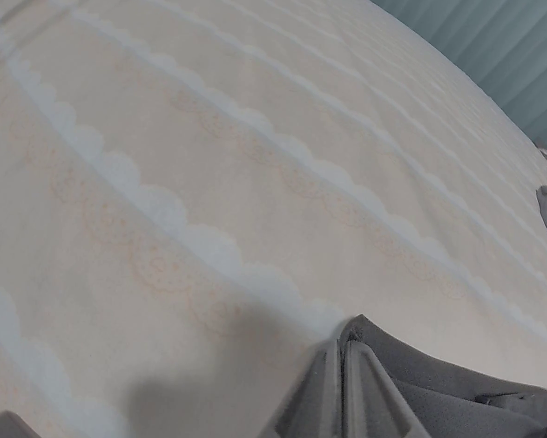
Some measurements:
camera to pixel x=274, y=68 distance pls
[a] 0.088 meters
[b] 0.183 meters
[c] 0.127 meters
b
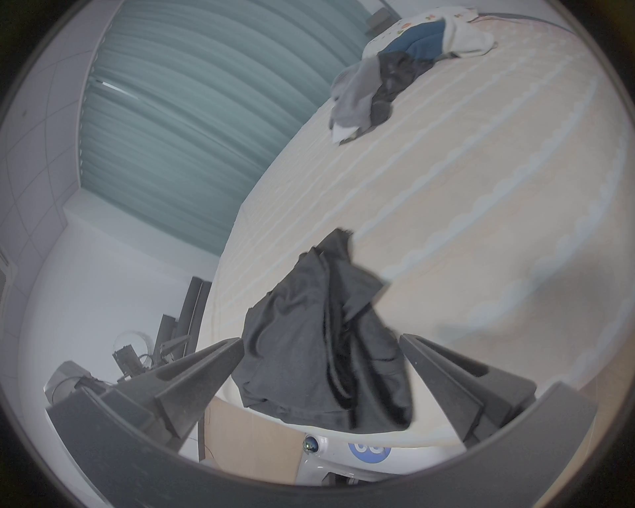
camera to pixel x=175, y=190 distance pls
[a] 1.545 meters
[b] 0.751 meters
a
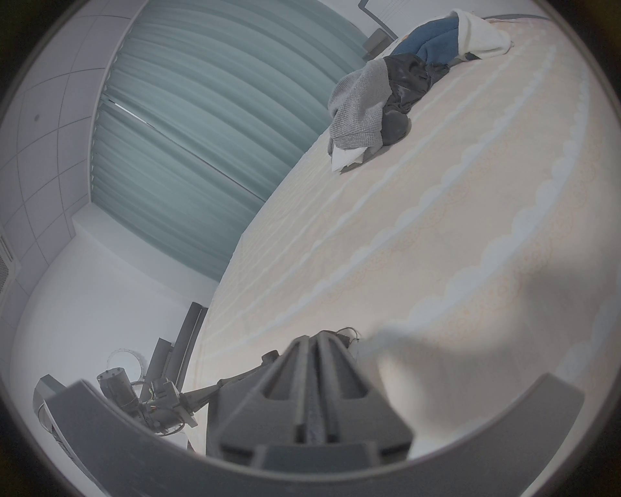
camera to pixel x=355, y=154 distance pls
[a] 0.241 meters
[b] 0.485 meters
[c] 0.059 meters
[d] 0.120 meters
a
